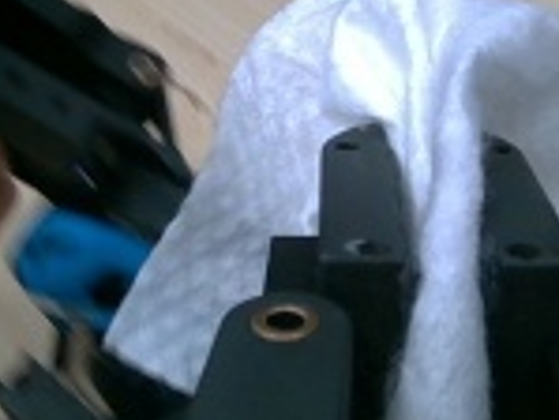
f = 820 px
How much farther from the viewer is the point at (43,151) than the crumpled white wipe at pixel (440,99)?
Approximately 8.0cm.
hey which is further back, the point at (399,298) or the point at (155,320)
The point at (155,320).
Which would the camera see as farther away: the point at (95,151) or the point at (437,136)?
The point at (95,151).
